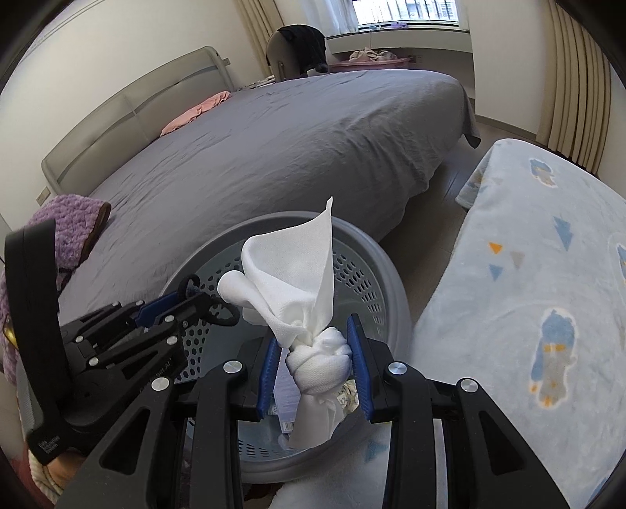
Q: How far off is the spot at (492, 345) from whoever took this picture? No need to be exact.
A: Depth: 14 cm.
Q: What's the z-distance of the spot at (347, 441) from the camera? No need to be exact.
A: Estimated at 11 cm.
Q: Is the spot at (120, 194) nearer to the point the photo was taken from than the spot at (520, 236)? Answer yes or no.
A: no
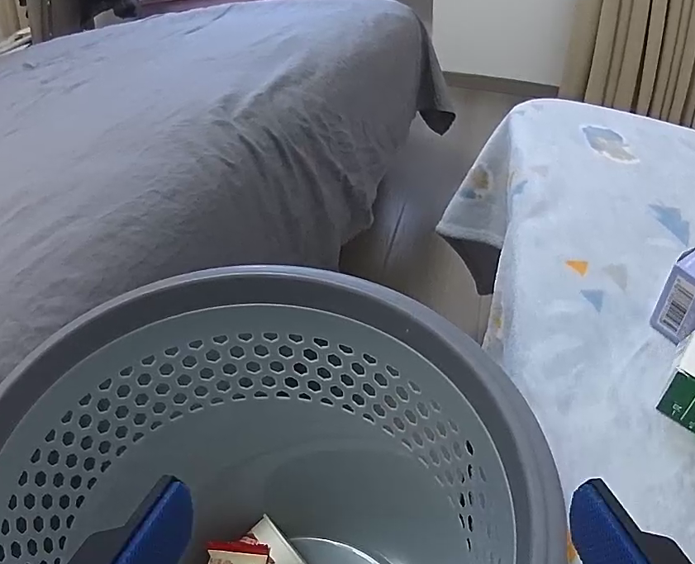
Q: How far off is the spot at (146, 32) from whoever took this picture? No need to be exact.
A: Depth: 92 cm.
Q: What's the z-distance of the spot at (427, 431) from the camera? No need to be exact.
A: Estimated at 25 cm.
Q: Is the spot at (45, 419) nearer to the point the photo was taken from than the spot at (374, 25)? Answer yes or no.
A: yes
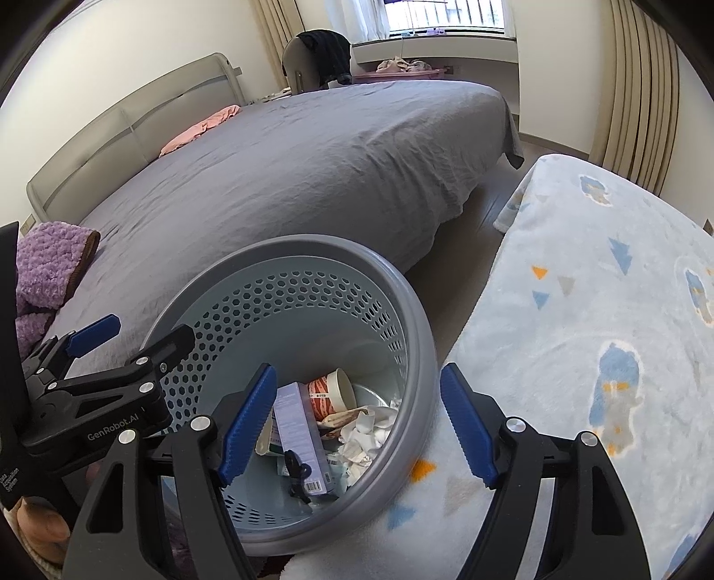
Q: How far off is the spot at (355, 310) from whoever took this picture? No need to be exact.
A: Depth: 28 cm.
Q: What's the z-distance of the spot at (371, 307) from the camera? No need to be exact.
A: Estimated at 25 cm.
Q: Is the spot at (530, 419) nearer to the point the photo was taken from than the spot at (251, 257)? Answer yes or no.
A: yes
